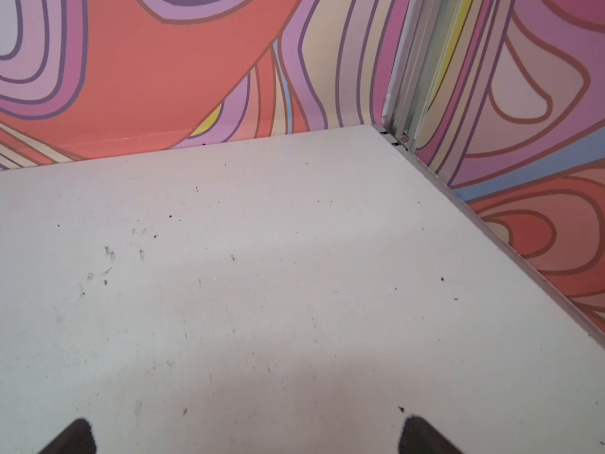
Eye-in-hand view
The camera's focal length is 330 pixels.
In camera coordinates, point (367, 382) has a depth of 7 in.
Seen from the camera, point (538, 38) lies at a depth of 13 in.
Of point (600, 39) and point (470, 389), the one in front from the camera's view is point (470, 389).
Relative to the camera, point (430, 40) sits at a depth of 16 in.
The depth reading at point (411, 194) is 13 in.
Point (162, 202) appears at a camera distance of 12 in.
